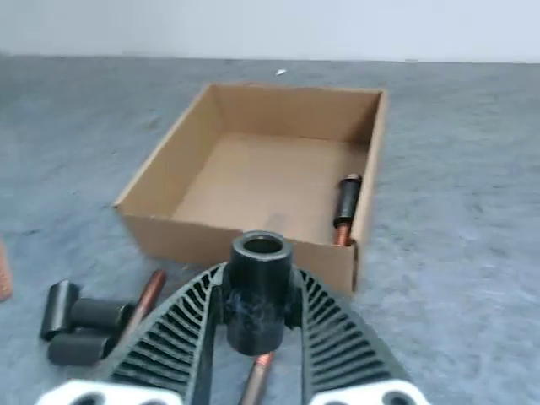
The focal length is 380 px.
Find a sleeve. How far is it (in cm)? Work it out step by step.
Location: (260, 287)
Edge pixels: (259, 230), (259, 354)
Apparent size = 354 − 230 = 124 px
Physical size ≈ 3.8 cm
Depth = focal length × physical size ÷ apparent size = 380 × 3.8 ÷ 124 = 11.6 cm
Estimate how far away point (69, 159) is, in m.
0.37
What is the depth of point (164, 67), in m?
0.50
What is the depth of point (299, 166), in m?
0.32
